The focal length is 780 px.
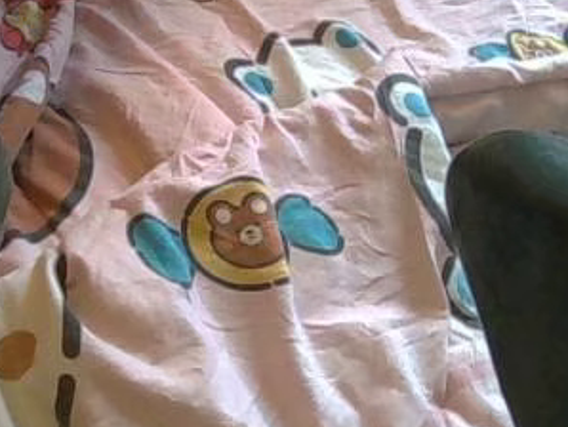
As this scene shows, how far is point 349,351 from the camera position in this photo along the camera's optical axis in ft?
1.47

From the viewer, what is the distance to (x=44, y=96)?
0.58 m

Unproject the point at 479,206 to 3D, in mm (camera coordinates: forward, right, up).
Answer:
(98, 23, 1)

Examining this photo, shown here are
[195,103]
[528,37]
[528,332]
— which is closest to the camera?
[528,332]

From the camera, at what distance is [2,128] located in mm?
528

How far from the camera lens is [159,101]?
58.8cm

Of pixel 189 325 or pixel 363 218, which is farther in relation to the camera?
pixel 363 218

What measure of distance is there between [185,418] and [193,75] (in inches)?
13.05

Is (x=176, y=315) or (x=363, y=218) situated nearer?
(x=176, y=315)

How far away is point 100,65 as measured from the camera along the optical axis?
2.059 ft

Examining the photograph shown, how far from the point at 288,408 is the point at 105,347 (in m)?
0.10

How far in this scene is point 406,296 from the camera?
0.48 m

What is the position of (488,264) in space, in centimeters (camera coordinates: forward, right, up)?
(9.7, 2.4, -0.6)

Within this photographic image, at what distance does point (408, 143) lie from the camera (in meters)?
0.52

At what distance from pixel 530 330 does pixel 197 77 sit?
56.6 cm

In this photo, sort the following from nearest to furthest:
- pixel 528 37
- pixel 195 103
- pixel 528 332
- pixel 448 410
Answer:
pixel 528 332 < pixel 448 410 < pixel 195 103 < pixel 528 37

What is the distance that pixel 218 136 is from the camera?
1.835 ft

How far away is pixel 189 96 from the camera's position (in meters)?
0.60

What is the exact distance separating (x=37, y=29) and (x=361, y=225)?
35.2 cm

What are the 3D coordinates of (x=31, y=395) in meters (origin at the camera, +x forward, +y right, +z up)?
(0.380, -0.125, -0.090)

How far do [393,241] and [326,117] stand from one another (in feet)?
0.32

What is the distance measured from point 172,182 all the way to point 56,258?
0.269 feet

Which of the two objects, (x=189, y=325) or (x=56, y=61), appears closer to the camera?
(x=189, y=325)
